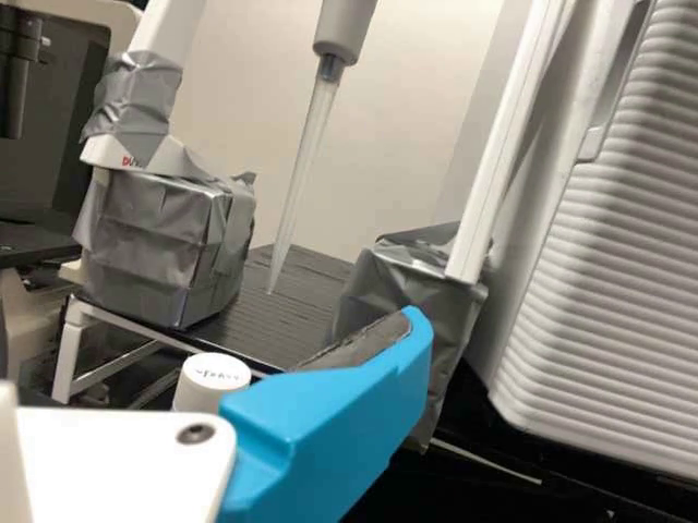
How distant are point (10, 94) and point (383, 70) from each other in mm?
761

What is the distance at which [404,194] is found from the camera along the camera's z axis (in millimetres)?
1055

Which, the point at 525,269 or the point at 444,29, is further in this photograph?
the point at 444,29

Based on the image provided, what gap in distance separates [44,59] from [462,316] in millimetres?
447

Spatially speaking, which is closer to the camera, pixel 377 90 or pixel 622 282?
pixel 622 282

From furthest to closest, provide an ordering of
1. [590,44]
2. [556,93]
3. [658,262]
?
1. [556,93]
2. [590,44]
3. [658,262]

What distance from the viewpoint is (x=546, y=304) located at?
277 mm

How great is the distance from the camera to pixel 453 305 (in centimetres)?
29.8

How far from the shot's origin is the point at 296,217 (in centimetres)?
32.2

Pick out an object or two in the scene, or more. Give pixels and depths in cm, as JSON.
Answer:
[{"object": "cap", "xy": [213, 381], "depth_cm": 28.4}]

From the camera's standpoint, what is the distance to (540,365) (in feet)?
0.90

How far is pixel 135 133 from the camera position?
363mm

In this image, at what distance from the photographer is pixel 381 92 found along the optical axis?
1038 millimetres

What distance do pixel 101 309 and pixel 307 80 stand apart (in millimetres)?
822

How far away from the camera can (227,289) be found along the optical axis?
0.44 metres

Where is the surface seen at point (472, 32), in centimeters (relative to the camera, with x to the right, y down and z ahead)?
(24.9, -46.5, 96.7)

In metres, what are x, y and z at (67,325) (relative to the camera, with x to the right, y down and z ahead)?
(-0.232, 0.052, 0.397)

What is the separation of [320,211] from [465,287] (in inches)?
32.61
